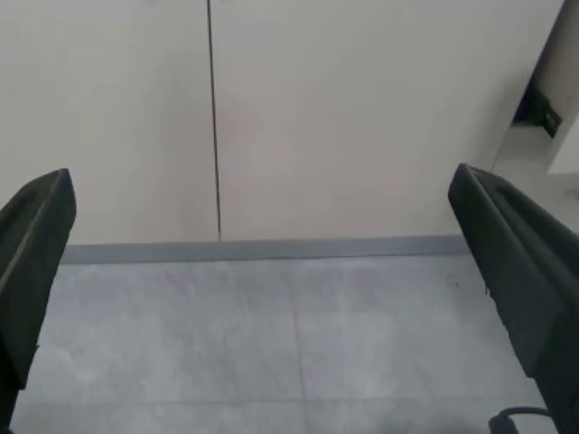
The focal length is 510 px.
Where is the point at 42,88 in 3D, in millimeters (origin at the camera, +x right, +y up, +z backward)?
(-319, 167, -621)

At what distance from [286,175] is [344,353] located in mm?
319

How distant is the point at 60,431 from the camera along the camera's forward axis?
73.9 centimetres

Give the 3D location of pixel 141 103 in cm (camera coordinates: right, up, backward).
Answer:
(-19.9, 15.2, -65.9)

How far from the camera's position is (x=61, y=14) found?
55.8cm

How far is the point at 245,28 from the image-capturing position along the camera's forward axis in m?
0.60

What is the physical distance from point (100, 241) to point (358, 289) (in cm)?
47.3

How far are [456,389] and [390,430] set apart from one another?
13.1cm

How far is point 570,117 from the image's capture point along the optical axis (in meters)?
0.65

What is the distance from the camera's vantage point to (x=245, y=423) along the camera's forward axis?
2.556ft

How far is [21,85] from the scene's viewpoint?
2.010ft

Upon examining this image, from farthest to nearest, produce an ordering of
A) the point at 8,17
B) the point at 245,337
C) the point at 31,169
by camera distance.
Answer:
the point at 245,337 → the point at 31,169 → the point at 8,17

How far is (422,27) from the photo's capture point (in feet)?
2.08

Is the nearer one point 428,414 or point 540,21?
point 540,21

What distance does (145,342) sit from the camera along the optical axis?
85.9 cm

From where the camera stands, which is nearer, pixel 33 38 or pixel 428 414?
pixel 33 38

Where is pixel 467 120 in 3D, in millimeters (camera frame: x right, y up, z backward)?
(247, 136, -747)

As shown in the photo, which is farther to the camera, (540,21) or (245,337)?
(245,337)

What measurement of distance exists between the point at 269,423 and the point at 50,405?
1.128 ft

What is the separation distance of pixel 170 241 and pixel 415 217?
0.42m

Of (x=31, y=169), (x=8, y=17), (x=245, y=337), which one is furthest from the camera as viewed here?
(x=245, y=337)

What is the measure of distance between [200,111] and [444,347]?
56.3 cm

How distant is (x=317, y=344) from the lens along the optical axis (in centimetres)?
88.1
